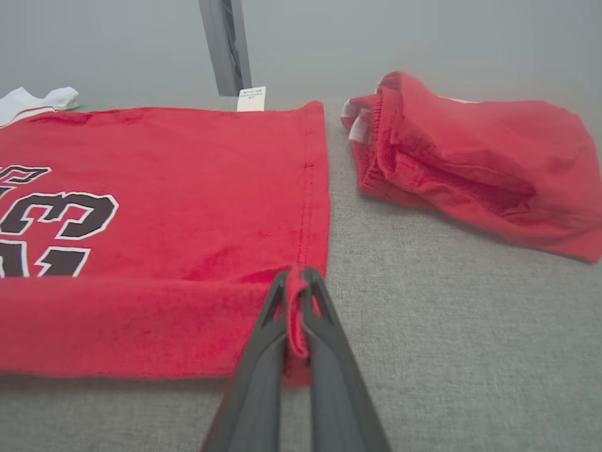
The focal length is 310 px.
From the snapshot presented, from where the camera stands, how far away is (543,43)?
1.744 feet

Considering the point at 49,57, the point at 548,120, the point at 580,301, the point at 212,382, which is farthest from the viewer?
the point at 49,57

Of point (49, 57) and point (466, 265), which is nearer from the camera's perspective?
point (466, 265)

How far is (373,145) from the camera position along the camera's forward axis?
19.6 centimetres

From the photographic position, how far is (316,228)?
18.4 cm

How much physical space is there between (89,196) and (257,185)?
113 millimetres

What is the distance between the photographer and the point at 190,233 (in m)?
0.18

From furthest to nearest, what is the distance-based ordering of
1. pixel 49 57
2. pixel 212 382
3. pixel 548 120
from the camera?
pixel 49 57, pixel 548 120, pixel 212 382

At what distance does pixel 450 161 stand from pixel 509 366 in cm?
10.4

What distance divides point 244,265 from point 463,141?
14.1 cm

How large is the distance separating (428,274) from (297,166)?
0.376 ft

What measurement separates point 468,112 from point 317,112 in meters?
0.12

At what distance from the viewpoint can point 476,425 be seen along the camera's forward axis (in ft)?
0.41

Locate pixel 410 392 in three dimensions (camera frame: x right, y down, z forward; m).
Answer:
(0.046, 0.071, 0.133)

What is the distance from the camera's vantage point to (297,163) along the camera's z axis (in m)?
0.23

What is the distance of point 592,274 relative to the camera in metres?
0.17

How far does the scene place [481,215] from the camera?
185 millimetres

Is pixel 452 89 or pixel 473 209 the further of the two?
pixel 452 89

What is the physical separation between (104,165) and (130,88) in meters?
0.51

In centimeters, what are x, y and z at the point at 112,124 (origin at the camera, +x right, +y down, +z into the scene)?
(-16.9, -9.1, 27.0)

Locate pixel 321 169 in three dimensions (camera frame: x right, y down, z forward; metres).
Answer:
(0.014, -0.041, 0.225)

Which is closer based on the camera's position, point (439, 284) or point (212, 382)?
point (212, 382)

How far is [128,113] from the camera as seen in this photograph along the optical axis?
0.909 feet
